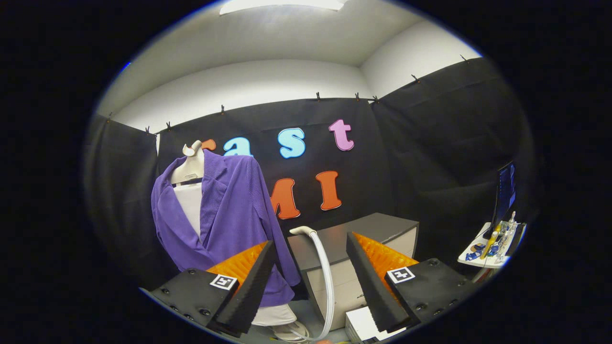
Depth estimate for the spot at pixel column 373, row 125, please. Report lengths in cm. approx. 134.3 cm
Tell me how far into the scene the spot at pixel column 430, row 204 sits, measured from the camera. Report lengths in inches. approx. 39.1 in
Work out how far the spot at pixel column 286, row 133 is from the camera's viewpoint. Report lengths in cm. approx. 115.0 cm
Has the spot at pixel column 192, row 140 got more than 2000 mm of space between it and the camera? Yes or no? no
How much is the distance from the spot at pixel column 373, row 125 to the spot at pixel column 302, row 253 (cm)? approx. 137.6 cm
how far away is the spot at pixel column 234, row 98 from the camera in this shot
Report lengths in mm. approx. 1203 mm
